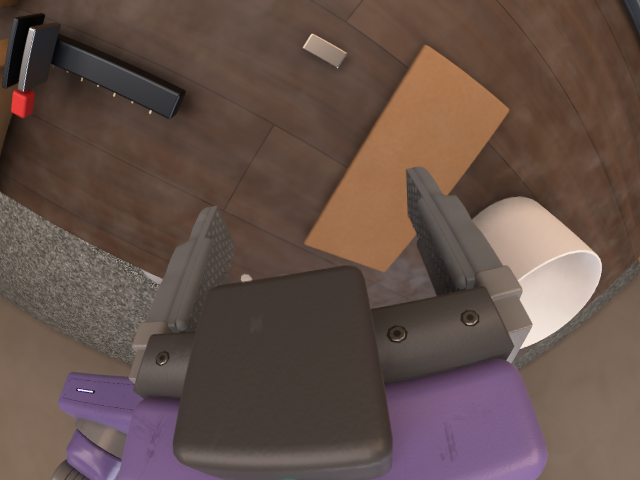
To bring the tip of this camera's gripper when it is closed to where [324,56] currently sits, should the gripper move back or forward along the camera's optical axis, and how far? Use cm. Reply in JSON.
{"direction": "forward", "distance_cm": 8.3}

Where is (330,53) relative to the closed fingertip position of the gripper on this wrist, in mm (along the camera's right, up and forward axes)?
(12, 147, 82)

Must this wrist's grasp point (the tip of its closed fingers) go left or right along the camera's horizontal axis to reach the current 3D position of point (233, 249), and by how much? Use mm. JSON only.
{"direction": "left", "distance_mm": 44}

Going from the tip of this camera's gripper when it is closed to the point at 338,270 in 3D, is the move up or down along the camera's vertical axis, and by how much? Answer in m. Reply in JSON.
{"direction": "down", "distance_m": 0.021}

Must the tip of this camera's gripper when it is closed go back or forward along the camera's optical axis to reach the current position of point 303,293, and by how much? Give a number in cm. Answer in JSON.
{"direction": "back", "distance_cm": 10.5}

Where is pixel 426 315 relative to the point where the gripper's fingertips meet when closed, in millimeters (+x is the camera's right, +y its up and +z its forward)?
(28, -34, -89)

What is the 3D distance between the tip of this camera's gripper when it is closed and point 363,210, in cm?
19.7

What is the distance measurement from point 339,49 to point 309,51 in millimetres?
26

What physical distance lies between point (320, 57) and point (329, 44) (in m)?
0.01

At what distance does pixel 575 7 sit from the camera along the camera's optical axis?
188 millimetres

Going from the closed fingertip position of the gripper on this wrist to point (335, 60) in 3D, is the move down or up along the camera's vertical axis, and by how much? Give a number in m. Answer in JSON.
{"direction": "up", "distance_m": 0.142}

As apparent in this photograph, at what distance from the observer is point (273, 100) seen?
272 mm

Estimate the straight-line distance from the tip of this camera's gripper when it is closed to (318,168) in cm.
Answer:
17.3

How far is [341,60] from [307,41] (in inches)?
1.36

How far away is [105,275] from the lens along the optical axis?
4.910 ft

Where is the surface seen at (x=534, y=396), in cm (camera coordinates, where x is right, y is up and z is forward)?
(208.2, -151.9, 225.9)

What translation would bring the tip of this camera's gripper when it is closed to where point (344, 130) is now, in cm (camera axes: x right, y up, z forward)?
(2.7, 9.2, 13.7)

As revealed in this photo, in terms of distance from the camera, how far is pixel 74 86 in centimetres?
23.4

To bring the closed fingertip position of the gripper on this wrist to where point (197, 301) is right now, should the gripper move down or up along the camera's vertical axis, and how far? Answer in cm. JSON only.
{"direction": "down", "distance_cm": 4.0}

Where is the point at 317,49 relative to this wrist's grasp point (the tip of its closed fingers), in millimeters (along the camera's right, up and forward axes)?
(1, 150, 79)
